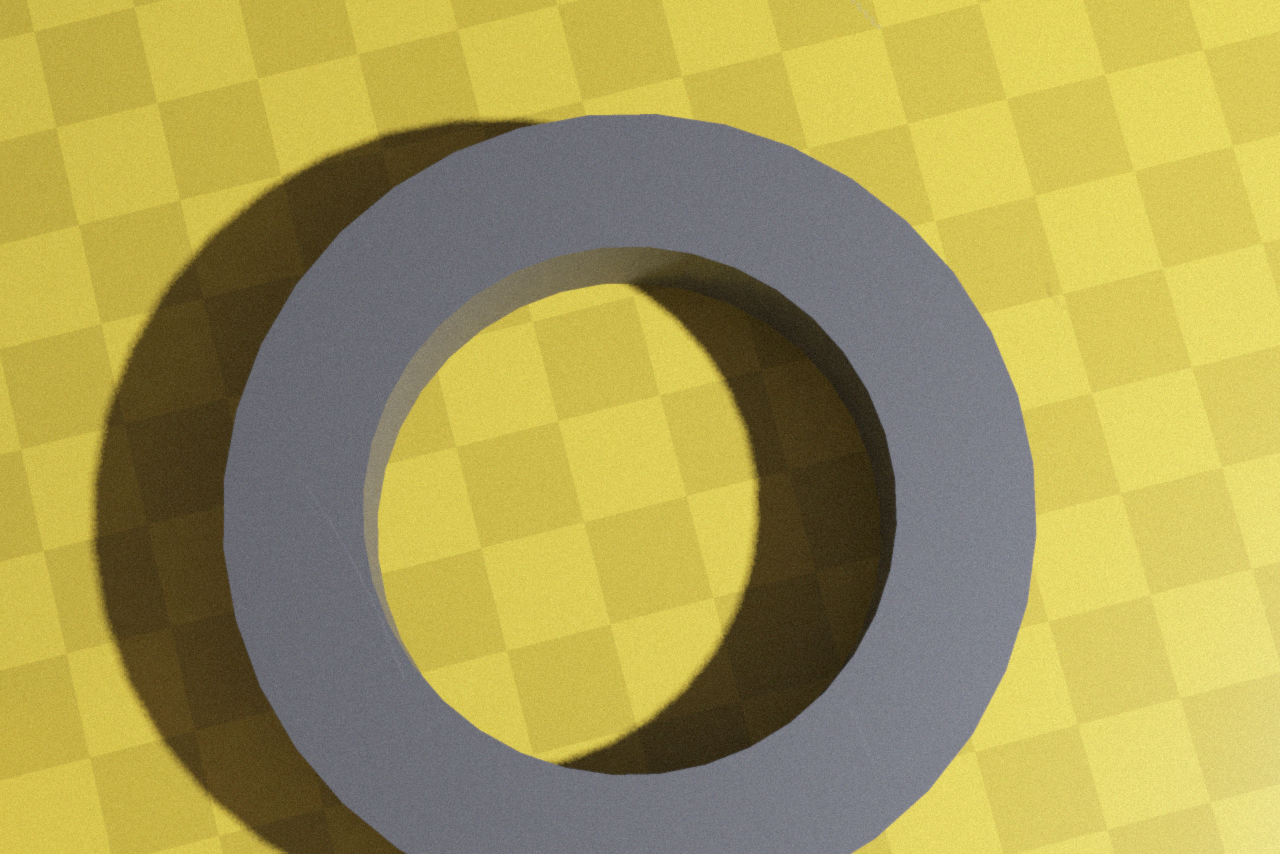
Is the gap between the camera and the surface at (192, 773) smaller than 100 cm? -> yes
Is the gap between the camera and the surface at (708, 269) smaller than 94 cm? -> yes
Is the gap between the camera and the surface at (386, 414) smaller than 20 cm? -> no
Is the gap between the camera and the surface at (799, 332) smaller than 67 cm? -> yes
Is the gap between the camera and the surface at (739, 668) smaller than 16 cm? -> no
Is the gap between the camera and the surface at (693, 726) smaller than 60 cm? -> yes
What distance separates the surface at (925, 346) from the camera (cm)? -> roughly 39.5 cm
